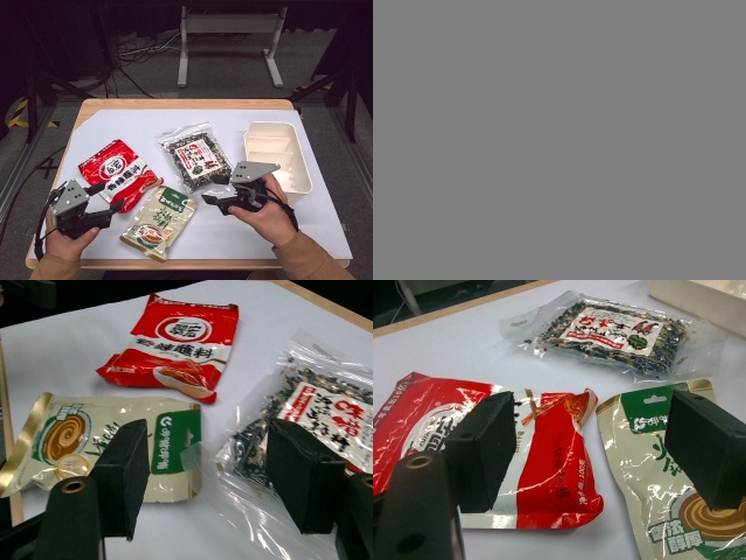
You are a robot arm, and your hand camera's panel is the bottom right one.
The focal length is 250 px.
Input: which is nearer, point (x=427, y=487) or the red packet at (x=556, y=467)
Tell me briefly.
Output: Of point (x=427, y=487) and the red packet at (x=556, y=467), nearest the camera position is point (x=427, y=487).
Input: How far from the camera would you say the green packet at (x=644, y=455) is? Tell me briefly.
Output: From the viewpoint of this photo, the green packet at (x=644, y=455) is 8.8 inches away.
Input: If I'm looking through this camera, how far away is point (x=712, y=462)? Tell me briefly.
Output: Relative to the camera, point (x=712, y=462) sits at a depth of 3.1 inches.
